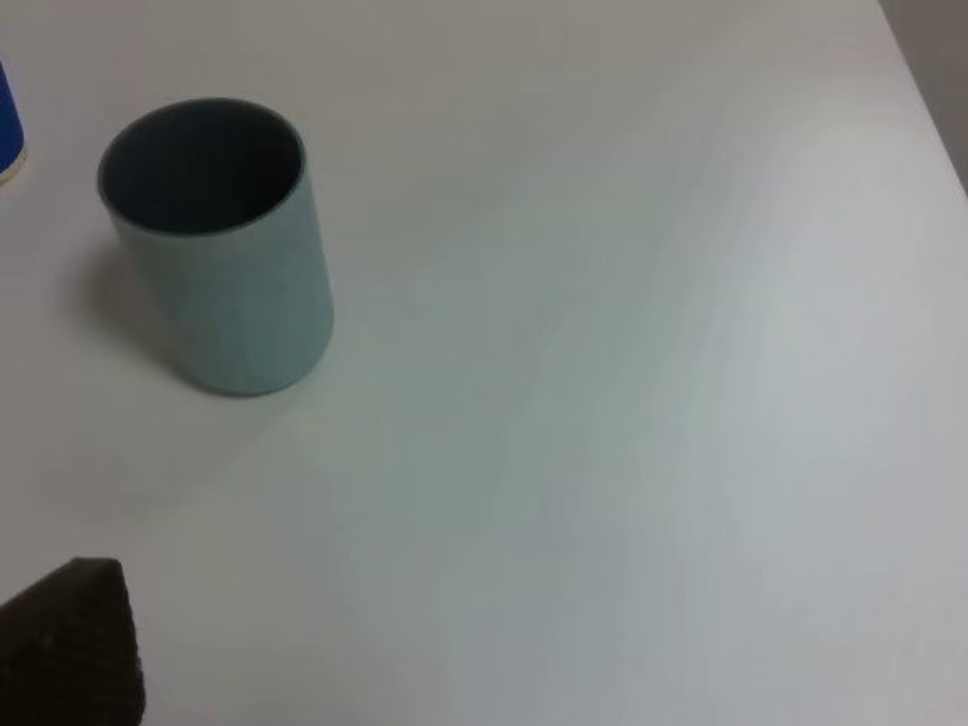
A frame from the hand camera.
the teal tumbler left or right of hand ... left
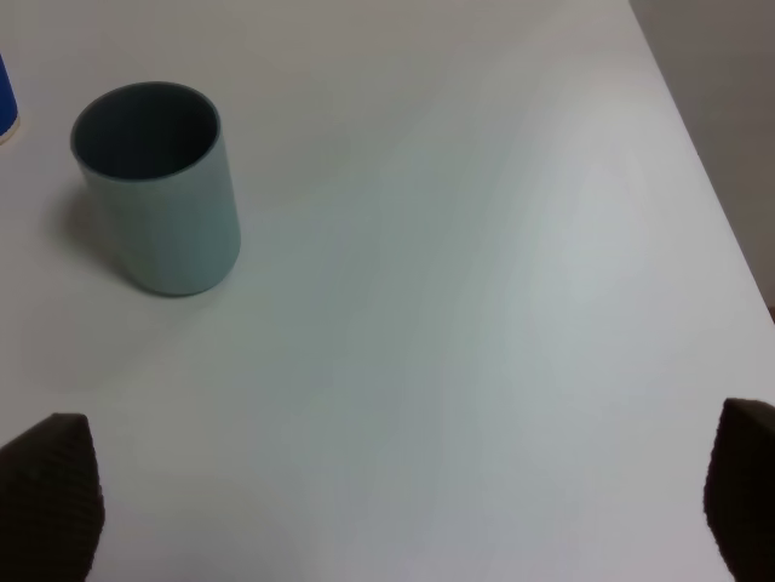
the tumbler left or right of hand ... left
